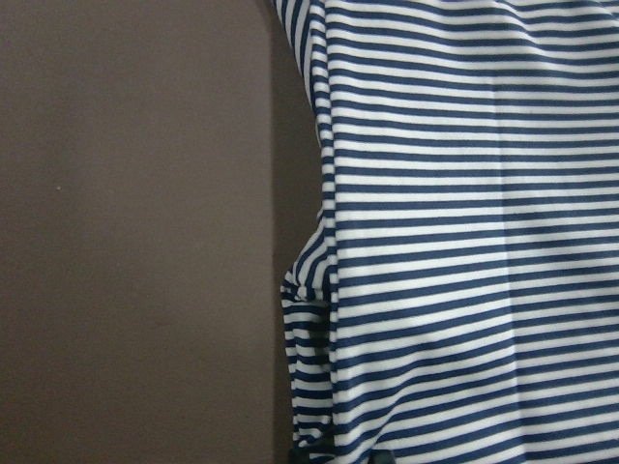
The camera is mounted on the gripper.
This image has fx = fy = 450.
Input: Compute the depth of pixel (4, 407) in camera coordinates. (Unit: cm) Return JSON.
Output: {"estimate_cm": 15.8}
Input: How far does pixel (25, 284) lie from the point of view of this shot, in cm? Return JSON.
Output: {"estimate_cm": 16.5}
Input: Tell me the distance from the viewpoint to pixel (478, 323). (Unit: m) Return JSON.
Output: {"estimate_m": 0.179}
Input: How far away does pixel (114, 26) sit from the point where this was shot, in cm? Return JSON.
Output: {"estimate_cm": 18.2}
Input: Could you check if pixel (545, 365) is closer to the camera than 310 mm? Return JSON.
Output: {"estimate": true}
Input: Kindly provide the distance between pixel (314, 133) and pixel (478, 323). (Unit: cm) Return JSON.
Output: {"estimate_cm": 10.1}
